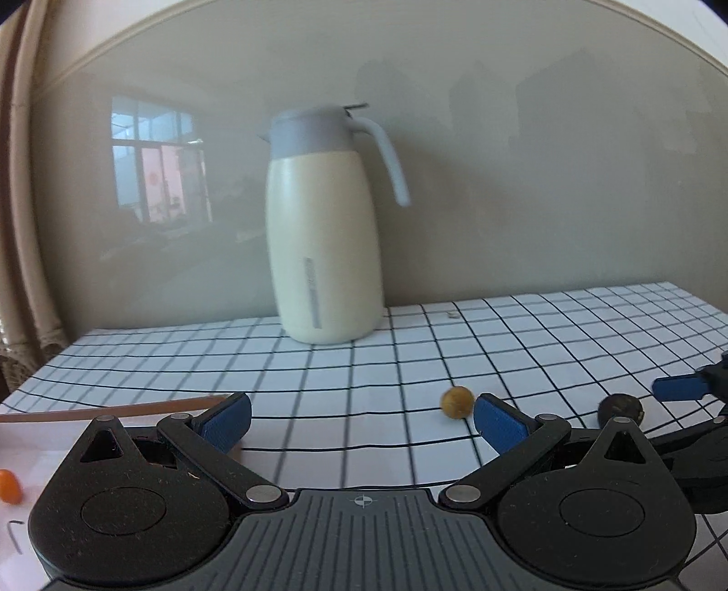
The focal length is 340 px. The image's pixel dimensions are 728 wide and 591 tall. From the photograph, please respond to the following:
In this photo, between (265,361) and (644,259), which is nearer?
(265,361)

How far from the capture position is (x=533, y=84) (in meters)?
0.385

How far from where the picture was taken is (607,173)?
42.7 centimetres

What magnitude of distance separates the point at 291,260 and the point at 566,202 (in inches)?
16.80

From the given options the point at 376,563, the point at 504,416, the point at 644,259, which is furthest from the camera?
the point at 644,259

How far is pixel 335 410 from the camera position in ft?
0.935

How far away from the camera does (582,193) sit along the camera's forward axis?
44.3 cm

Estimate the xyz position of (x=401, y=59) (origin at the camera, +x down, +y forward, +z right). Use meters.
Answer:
(-0.362, 0.382, 0.054)

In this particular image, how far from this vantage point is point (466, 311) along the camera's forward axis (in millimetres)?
451

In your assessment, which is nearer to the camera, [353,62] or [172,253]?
[353,62]

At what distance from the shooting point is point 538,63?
14.55 inches

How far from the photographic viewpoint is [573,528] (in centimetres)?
4.4

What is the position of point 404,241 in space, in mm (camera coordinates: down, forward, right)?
(-103, 478, 59)

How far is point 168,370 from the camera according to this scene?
1.195ft

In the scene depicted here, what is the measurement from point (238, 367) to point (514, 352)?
1.008 ft

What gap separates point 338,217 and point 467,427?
0.805 feet

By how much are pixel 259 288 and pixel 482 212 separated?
355 millimetres

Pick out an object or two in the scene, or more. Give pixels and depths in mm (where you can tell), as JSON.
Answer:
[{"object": "orange fruit", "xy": [9, 486]}, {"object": "cream thermos jug", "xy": [322, 254], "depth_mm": 359}, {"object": "white tray", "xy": [109, 409]}, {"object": "dark fruit", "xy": [620, 409], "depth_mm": 196}]
